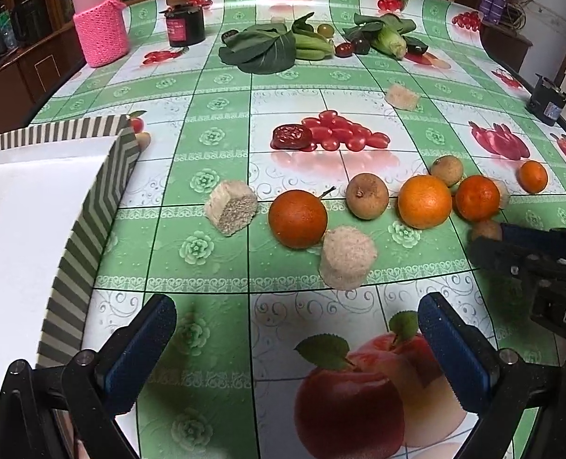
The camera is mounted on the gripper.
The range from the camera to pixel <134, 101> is 0.252 metres.
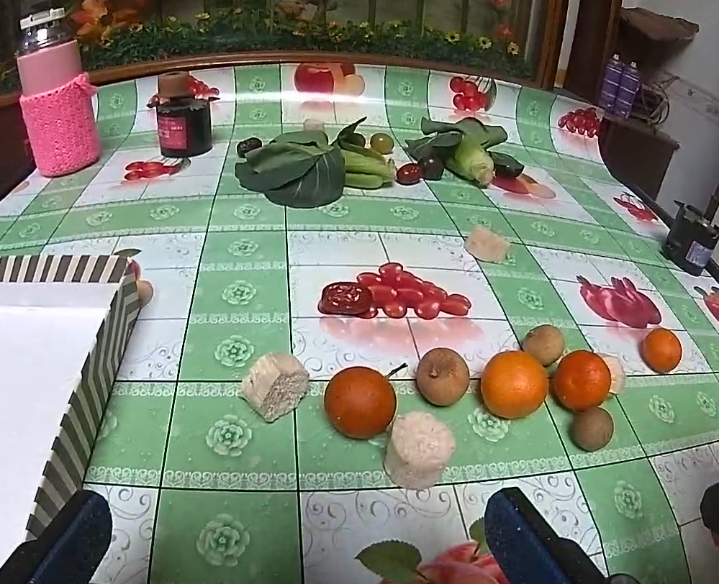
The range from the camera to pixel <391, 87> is 0.554 metres.
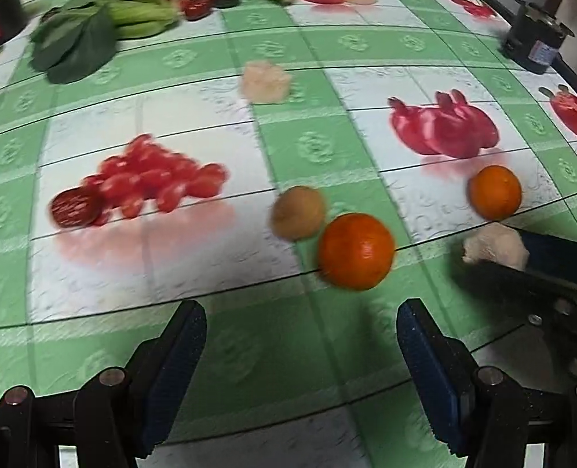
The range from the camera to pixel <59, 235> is 0.157 metres.
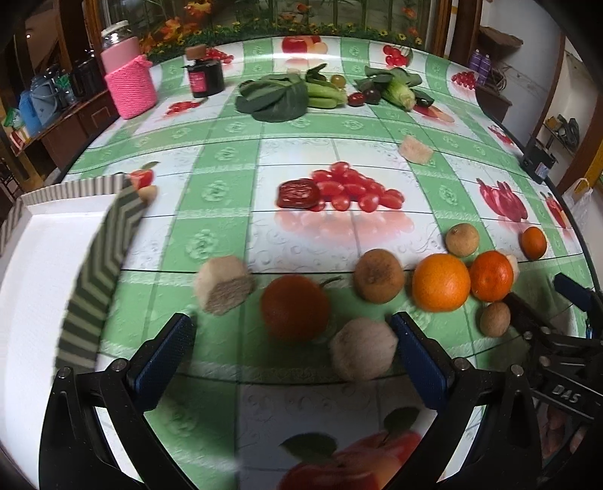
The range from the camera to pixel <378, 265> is 0.106 metres.
